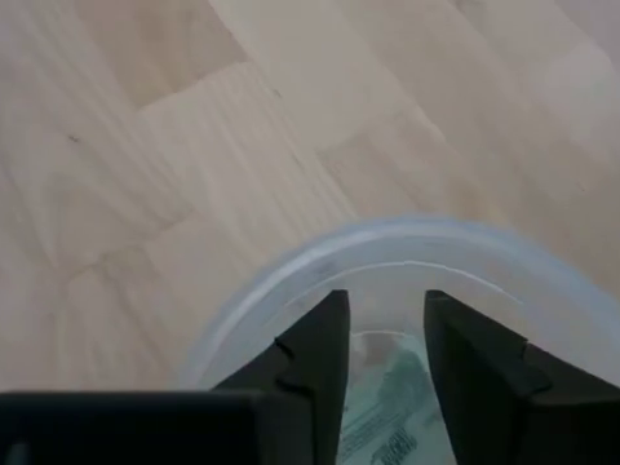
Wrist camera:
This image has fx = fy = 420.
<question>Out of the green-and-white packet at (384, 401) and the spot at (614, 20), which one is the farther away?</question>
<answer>the spot at (614, 20)</answer>
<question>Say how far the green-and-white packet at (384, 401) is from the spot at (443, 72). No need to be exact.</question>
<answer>135mm</answer>
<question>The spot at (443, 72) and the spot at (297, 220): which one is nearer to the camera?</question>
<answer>the spot at (297, 220)</answer>
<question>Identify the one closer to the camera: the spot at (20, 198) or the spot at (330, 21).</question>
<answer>the spot at (20, 198)</answer>
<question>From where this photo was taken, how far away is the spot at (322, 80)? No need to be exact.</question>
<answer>172mm</answer>
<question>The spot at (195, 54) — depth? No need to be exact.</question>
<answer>174mm</answer>
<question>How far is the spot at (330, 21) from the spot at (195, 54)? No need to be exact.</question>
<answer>60mm</answer>
